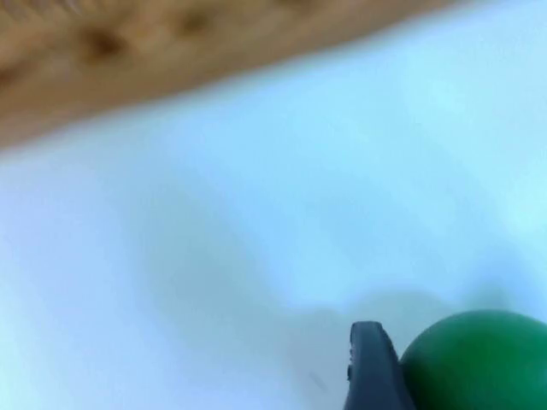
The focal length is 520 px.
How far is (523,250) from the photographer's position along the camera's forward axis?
14.8 cm

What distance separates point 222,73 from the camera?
0.140 m

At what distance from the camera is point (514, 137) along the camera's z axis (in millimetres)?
150

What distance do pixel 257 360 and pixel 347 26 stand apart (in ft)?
0.308

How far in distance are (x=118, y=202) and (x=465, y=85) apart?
10.0 centimetres

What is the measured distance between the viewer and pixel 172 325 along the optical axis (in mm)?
133

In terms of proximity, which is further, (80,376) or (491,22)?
(491,22)

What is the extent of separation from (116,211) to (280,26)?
0.217ft

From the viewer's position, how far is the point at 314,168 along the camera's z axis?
0.463ft

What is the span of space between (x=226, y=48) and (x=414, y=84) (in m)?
0.053

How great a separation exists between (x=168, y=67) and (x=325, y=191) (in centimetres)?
5.2

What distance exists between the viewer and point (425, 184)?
14.5 cm

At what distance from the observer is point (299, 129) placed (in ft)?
0.464

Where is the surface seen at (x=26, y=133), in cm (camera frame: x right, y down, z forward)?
(-6.2, -2.0, 13.1)

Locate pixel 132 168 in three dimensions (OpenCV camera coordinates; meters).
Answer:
(-0.037, -0.012, 0.134)

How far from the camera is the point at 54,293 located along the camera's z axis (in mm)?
130

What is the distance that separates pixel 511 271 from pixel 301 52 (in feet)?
0.275

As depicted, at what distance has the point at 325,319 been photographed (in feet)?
0.454

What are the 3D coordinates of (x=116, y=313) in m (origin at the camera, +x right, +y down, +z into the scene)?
(-0.040, 0.025, 0.131)
